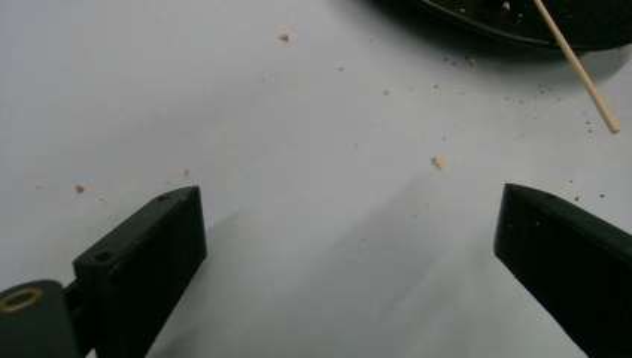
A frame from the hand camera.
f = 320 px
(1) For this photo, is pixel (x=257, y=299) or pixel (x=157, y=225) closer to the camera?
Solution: pixel (x=157, y=225)
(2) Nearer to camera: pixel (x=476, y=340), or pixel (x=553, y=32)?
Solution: pixel (x=476, y=340)
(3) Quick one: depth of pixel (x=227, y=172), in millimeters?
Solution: 119
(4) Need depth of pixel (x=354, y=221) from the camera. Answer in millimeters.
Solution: 116
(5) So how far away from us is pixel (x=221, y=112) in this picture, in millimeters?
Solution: 131
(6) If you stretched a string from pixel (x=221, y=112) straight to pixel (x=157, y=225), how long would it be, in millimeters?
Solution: 74
